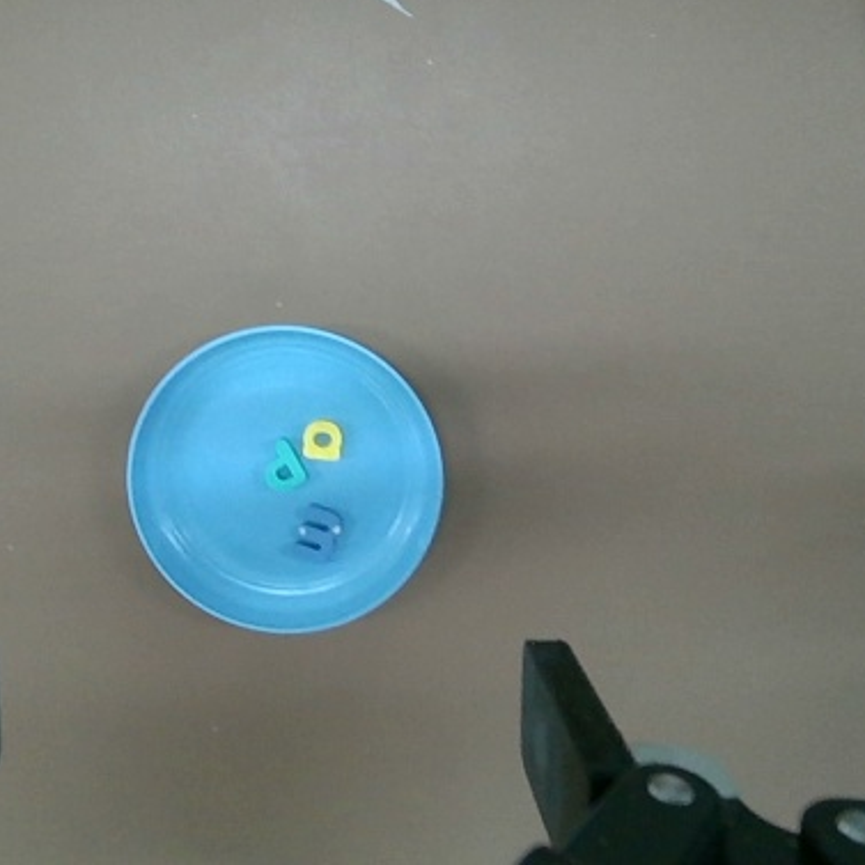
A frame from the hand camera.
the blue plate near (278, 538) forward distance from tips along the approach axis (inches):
16.0
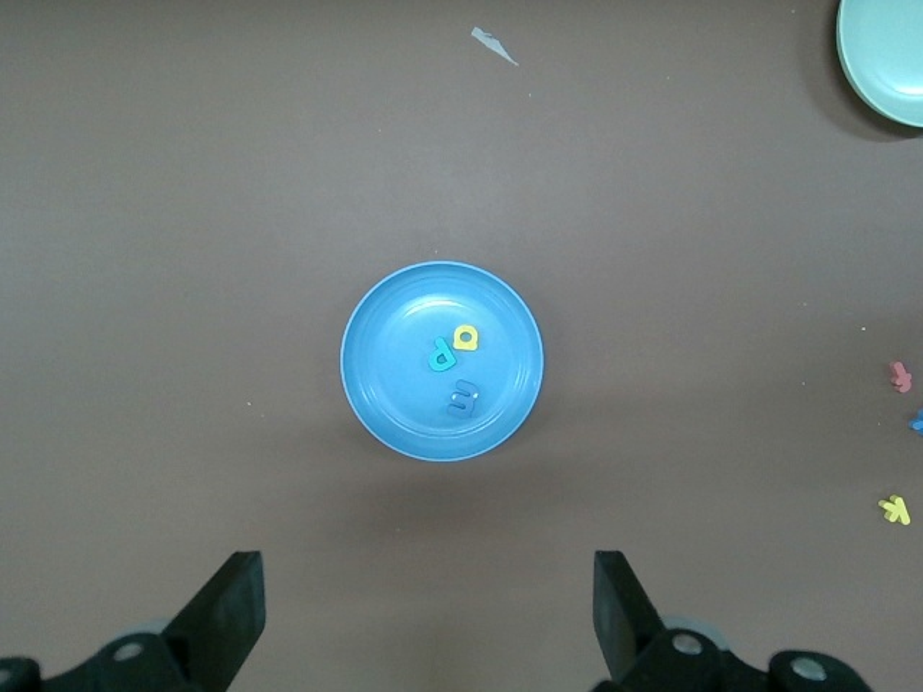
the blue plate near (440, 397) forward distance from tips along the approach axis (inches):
15.9
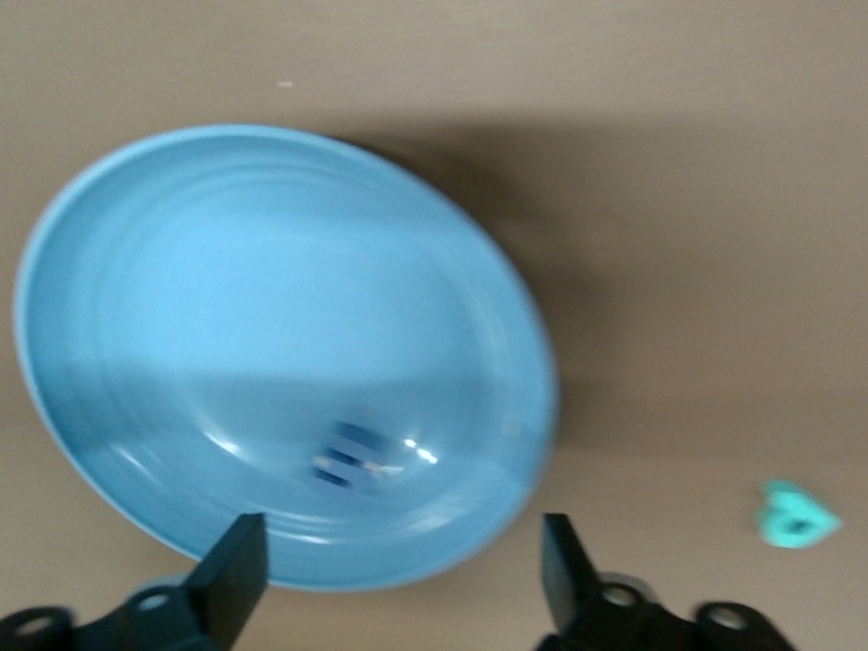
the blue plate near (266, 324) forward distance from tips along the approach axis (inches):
1.8
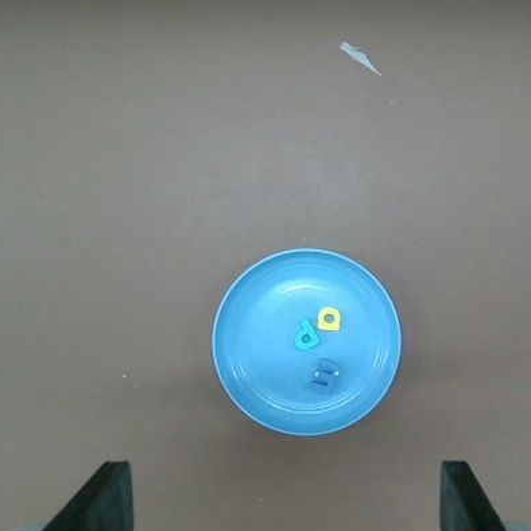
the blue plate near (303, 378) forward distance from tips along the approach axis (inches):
15.7
